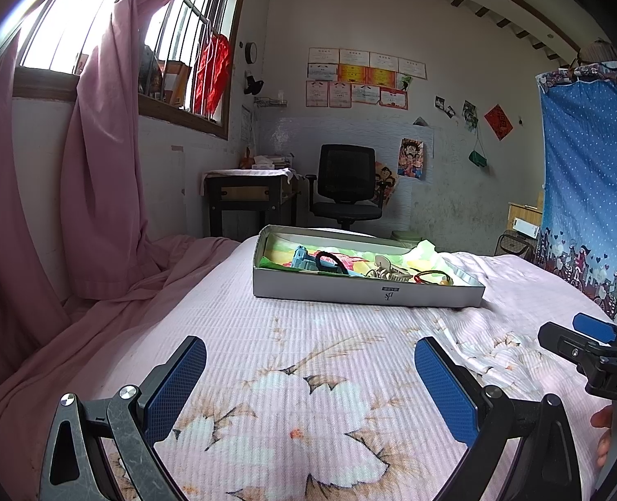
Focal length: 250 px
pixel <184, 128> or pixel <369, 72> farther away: Pixel <369, 72>
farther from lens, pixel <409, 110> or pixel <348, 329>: Pixel <409, 110>
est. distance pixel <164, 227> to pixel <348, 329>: 0.84 m
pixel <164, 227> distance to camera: 0.82 m
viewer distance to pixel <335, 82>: 1.95 m
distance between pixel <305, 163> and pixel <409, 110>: 1.14 m
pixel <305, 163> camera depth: 2.15 m
